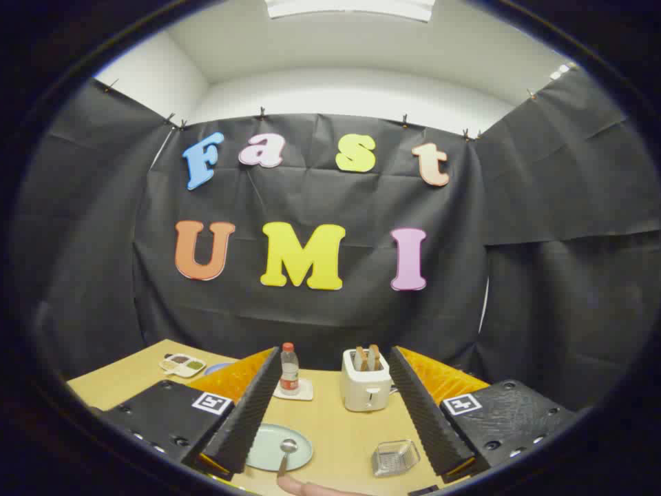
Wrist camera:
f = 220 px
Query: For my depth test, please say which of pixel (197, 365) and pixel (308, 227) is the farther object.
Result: Pixel (308, 227)
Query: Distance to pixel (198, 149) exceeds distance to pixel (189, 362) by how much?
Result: 33.7cm
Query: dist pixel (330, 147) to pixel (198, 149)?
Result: 72.9cm
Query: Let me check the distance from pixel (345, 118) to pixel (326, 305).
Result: 106.7cm
